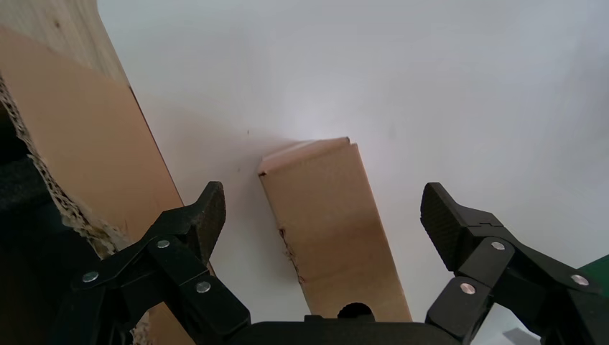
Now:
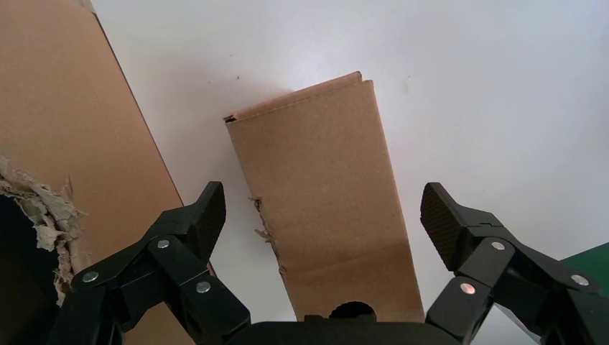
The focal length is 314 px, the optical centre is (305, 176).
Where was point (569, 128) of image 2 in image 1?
[541, 161]
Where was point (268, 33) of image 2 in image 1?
[273, 95]
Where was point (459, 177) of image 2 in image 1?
hidden
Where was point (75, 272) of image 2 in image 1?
hidden
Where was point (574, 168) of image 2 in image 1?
[551, 196]
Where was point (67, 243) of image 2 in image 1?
hidden
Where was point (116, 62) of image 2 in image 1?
[146, 124]
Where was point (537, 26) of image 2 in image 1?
[499, 79]
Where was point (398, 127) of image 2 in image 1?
[389, 168]
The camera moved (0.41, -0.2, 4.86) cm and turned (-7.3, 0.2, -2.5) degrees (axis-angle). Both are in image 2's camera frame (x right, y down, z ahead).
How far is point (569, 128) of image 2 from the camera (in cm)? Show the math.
In image 1: (541, 161)
Lens distortion: small
Corrected for the turn = (541, 161) rotated by (7.3, -0.2, 2.5) degrees = (543, 131)
Shift in x = 543 − 569 = -26 px
Pixels from centre = 543 − 305 = 238 px
Depth = (focal length × move right − pixels from centre × move ahead) / shift = (314 × 0.41 − 238 × 4.86) / (-26) = (128.74 − 1156.68) / (-26) = -1027.94 / (-26) = 39.5 cm
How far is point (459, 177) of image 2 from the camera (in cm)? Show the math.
In image 1: hidden, so can't triangulate
Depth by eye ≈ 40.0 cm
